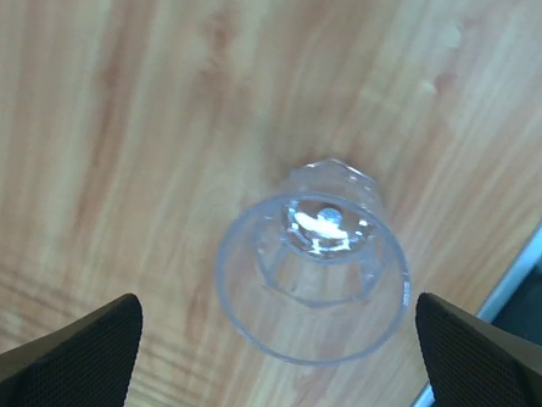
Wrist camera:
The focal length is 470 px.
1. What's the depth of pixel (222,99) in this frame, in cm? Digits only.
27
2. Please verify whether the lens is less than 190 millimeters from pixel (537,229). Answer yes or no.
No.
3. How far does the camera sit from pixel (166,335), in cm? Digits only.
33
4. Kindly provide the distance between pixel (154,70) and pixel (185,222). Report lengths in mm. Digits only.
92
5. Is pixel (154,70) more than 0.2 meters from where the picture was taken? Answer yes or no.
Yes.
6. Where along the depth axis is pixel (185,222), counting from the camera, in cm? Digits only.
30
